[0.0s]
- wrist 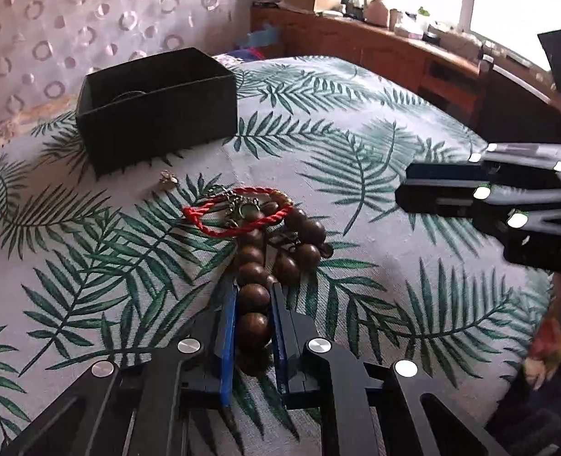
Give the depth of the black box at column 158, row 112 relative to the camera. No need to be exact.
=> Estimated at 0.18 m.
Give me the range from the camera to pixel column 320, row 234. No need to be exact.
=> The camera is 0.15 m from pixel column 320, row 234.
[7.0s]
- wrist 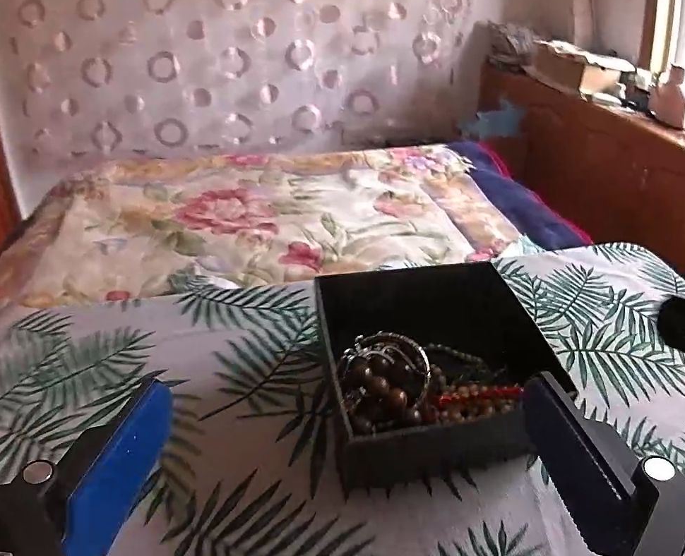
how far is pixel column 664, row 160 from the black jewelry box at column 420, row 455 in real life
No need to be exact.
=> Around 1.44 m, point to point.
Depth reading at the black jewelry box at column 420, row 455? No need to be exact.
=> Somewhere near 0.20 m.
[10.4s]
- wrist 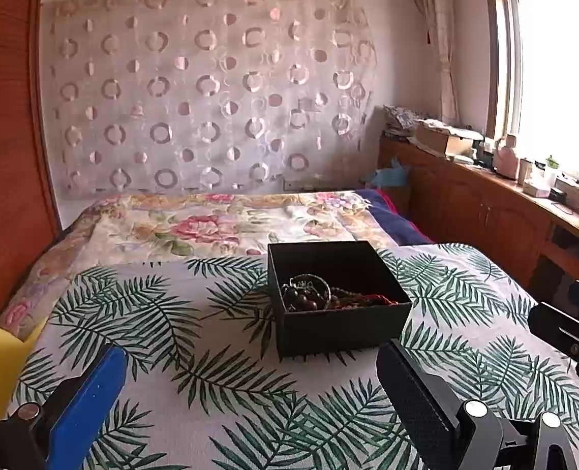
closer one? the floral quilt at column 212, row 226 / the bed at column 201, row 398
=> The bed, I think.
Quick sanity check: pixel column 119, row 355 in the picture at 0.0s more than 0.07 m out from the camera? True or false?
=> true
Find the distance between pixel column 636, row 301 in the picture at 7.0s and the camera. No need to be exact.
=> Roughly 0.35 m from the viewpoint.
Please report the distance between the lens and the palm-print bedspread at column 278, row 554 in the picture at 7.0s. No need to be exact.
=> About 0.19 m from the camera.
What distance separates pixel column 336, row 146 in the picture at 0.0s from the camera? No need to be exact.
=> I'd say 0.23 m.
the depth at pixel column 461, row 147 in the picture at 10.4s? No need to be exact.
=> Estimated at 1.65 m.
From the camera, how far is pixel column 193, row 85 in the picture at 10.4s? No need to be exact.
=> Estimated at 1.81 m.
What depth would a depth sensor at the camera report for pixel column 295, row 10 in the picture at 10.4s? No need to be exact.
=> Maybe 1.74 m.
